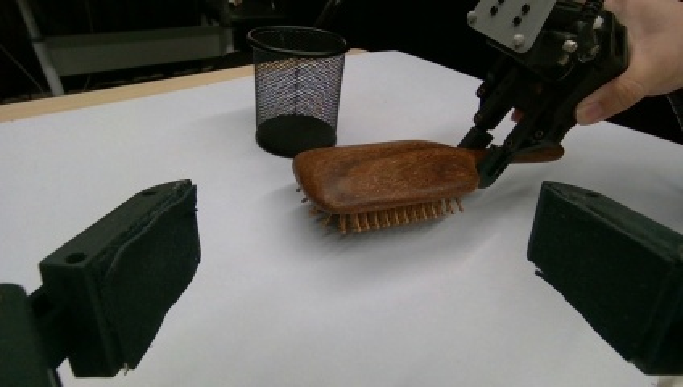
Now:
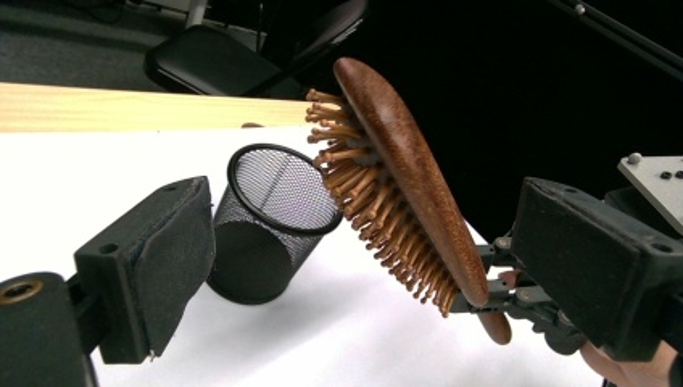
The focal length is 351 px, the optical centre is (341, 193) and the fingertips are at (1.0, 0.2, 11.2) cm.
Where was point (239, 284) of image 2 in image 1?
[290, 143]
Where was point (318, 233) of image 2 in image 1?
[337, 53]
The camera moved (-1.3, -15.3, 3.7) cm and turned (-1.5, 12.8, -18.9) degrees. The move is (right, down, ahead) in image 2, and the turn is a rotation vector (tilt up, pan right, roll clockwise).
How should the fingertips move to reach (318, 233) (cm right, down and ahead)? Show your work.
In image 1: (337, 53)
Lens distortion: small
Without the rotation = (337, 53) rotated by (1.5, -12.8, 18.9) degrees = (307, 34)
Disparity in y = 34 - 233 = -199 px
Pixels from centre = 34 - 193 = -159 px
Depth = (focal length * move down - pixels from centre * move ahead) / disparity = (351 * (-15.3) - (-159) * 3.7) / (-199) = (-5370.3 - (-588.3)) / (-199) = -4782 / (-199) = 24.0 cm
Right of the camera = (x - centre x) * depth / focal length = (318 - 341) * 24.0 / 351 = -1.6 cm
Down from the camera = (y - centre y) * depth / focal length = (233 - 193) * 24.0 / 351 = 2.7 cm
Offset = (right, down, depth) - fingertips = (-1.6, 2.7, 24.0) - (1.0, 0.2, 11.2) = (-2.6, 2.5, 12.8) cm
Between the fingers? no
